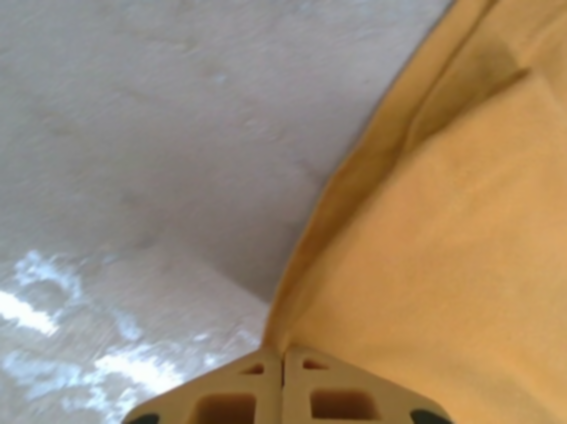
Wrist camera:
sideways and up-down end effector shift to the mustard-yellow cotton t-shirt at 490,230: Right by 7.5 cm, up by 0.4 cm.
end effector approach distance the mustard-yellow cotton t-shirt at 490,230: 6.0 cm.
